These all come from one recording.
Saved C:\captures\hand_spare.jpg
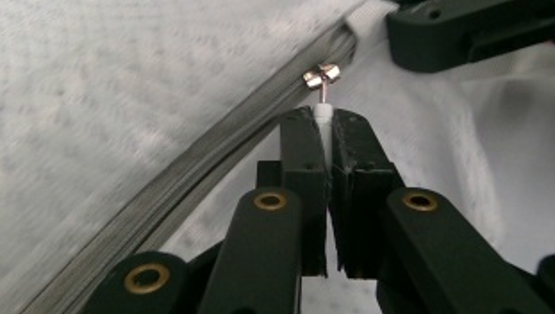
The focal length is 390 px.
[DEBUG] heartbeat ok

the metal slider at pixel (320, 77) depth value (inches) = 5.1
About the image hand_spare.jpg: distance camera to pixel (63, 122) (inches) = 4.8
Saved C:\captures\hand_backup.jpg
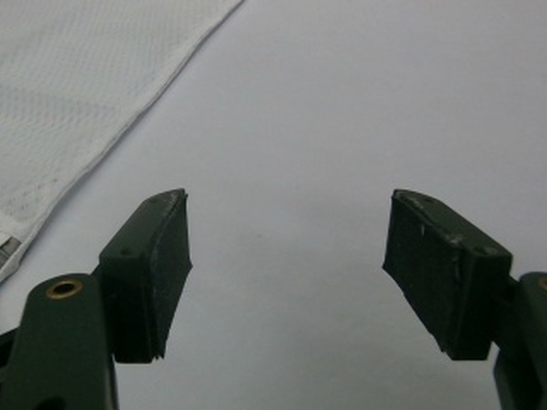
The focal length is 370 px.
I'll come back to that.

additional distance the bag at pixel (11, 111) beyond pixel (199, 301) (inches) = 3.8
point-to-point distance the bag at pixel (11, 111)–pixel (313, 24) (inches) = 9.1
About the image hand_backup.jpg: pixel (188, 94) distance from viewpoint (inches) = 9.8
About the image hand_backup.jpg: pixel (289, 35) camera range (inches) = 11.4
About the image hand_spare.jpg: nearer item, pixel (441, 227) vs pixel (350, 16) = pixel (441, 227)
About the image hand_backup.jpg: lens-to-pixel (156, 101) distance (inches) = 9.8
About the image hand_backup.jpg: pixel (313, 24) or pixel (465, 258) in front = pixel (465, 258)
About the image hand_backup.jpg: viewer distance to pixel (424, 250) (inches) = 3.4
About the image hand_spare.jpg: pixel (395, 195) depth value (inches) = 2.9
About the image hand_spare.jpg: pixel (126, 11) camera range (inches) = 5.8
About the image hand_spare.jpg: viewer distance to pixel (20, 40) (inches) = 5.4
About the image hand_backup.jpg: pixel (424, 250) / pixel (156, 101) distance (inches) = 8.4
